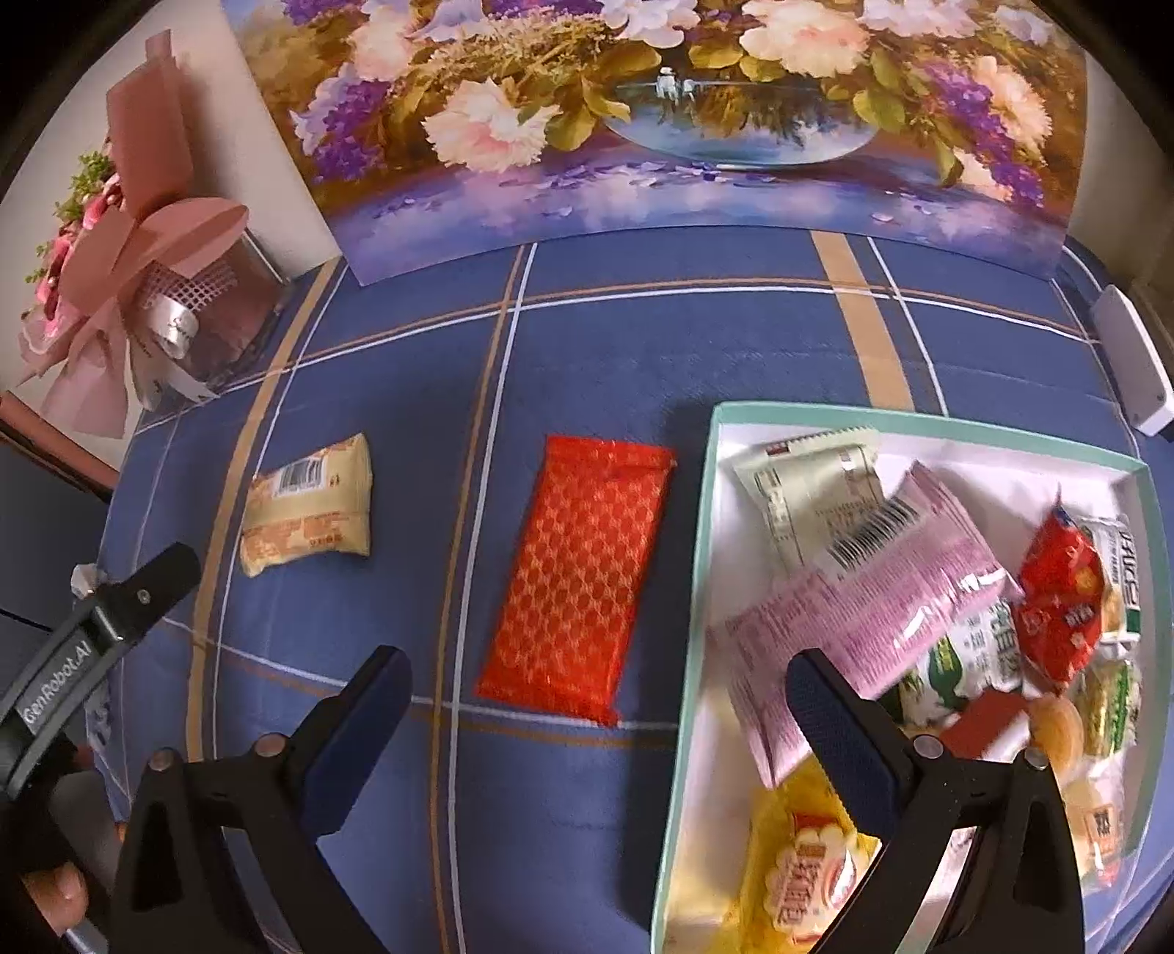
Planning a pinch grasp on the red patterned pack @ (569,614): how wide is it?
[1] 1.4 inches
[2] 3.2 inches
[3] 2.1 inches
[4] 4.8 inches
3
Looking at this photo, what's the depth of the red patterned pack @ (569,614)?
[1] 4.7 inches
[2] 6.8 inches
2
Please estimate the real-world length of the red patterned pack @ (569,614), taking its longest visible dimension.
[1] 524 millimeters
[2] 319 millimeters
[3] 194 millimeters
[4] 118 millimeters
4
